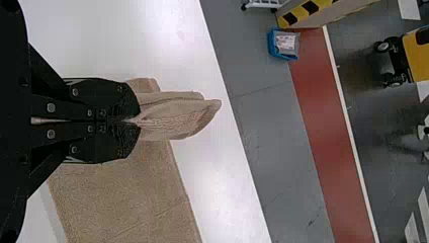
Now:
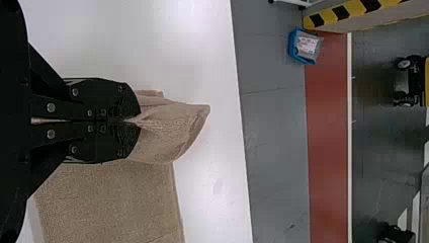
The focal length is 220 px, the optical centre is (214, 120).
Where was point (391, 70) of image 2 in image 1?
[372, 54]
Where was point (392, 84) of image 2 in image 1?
[376, 67]
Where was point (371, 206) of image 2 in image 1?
[387, 190]
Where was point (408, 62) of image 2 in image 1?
[386, 44]
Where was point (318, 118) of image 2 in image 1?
[312, 110]
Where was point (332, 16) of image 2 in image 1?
[303, 12]
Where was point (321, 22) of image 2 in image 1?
[294, 20]
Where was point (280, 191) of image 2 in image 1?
[291, 188]
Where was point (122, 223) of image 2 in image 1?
[130, 196]
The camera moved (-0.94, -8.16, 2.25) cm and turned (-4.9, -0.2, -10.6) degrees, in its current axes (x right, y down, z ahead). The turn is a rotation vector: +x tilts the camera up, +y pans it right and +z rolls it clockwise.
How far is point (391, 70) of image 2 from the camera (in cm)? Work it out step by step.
Match in image 1: (372, 54)
Lens distortion: small
Corrected for the turn = (372, 54) rotated by (4.9, 0.2, 10.6) degrees = (388, 64)
Shift in y = 64 − 70 = -6 px, too small to triangulate
Depth by eye ≈ 325.5 cm
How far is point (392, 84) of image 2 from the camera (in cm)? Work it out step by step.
Match in image 1: (376, 67)
Lens distortion: small
Corrected for the turn = (376, 67) rotated by (4.9, 0.2, 10.6) degrees = (389, 78)
Shift in y = 78 − 84 = -6 px, too small to triangulate
Depth by eye ≈ 331.6 cm
